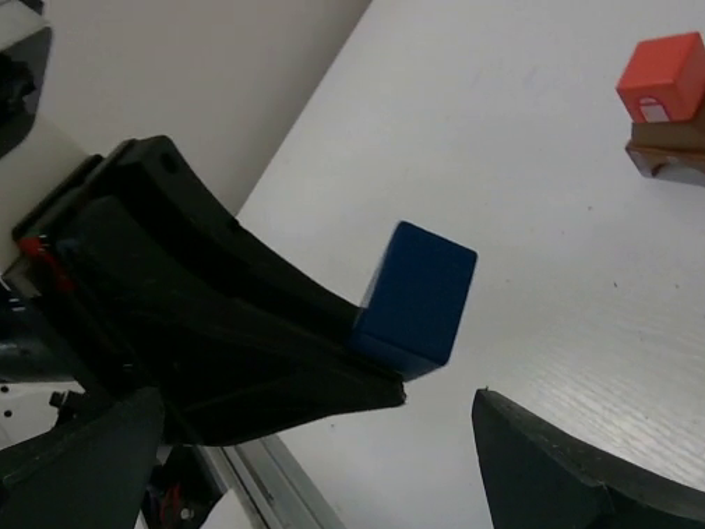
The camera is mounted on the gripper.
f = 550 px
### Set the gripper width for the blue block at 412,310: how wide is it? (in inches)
1.2 inches.

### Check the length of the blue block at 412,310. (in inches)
1.8 inches.

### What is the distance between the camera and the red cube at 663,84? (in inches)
10.3 inches.

